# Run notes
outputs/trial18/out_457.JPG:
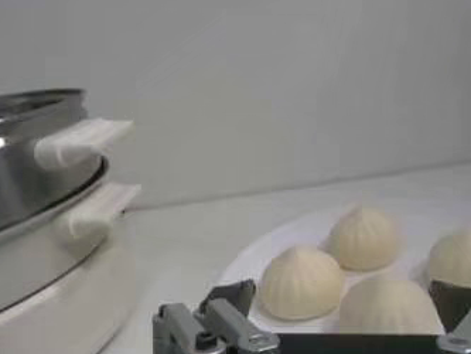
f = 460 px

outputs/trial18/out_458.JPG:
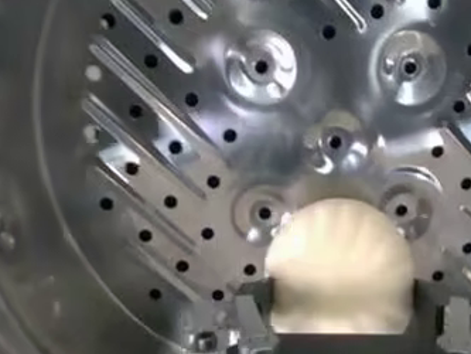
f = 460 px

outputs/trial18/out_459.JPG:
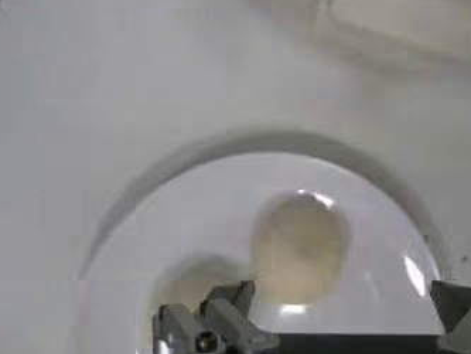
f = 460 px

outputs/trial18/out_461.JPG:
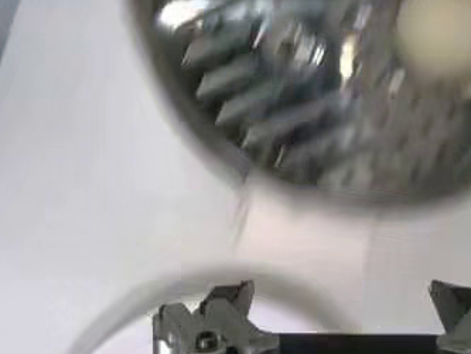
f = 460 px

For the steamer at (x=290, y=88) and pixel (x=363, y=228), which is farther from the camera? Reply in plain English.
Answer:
Probably pixel (x=363, y=228).
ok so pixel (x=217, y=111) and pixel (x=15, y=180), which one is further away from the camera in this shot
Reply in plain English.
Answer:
Pixel (x=15, y=180) lies farther out.
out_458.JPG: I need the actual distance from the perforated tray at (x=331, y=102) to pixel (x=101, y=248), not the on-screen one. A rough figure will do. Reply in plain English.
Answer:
About 14 cm apart.
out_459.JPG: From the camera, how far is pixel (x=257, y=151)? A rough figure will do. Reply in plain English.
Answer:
Its depth is about 40 cm.
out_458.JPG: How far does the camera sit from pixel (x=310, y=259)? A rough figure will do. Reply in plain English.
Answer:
23 cm or so.
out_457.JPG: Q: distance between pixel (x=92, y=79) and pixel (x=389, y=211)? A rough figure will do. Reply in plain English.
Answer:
Somewhere around 47 cm.
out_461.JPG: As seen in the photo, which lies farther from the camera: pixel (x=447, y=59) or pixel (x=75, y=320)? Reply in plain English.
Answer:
Pixel (x=75, y=320) is further.
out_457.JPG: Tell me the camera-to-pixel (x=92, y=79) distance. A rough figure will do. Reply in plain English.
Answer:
Approximately 73 cm.
